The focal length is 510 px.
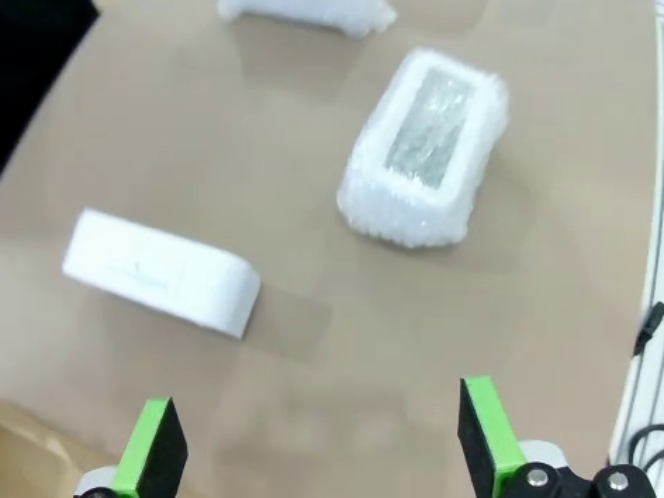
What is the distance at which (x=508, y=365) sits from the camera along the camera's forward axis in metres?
0.36

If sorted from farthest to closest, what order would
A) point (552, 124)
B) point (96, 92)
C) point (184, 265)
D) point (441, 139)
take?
point (96, 92)
point (552, 124)
point (441, 139)
point (184, 265)

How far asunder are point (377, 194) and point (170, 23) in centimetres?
32.1

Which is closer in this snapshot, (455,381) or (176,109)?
(455,381)

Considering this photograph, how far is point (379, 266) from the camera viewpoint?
0.39m

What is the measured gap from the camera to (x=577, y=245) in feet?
1.26

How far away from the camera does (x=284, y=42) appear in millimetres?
464

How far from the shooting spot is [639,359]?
47.6 centimetres

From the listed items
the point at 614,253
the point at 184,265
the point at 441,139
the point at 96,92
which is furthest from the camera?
the point at 96,92

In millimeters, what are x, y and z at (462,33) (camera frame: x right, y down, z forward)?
(127, -210, 457)

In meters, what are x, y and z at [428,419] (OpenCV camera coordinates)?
(0.070, 0.123, 0.350)

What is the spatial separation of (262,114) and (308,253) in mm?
137

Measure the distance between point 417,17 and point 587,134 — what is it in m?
0.20

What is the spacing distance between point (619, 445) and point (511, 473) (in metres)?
0.46

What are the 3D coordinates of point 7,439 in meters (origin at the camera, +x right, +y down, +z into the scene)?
(-0.278, 0.164, 0.356)

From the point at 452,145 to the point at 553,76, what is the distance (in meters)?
0.18

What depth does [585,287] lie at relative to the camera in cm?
37.3

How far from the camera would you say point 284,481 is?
0.34 metres

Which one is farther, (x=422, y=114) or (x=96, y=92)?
(x=96, y=92)

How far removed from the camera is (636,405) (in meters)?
0.46

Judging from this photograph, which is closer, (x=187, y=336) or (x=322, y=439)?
(x=322, y=439)

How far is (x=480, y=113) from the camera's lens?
359 millimetres

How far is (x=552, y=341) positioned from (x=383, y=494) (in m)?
0.17
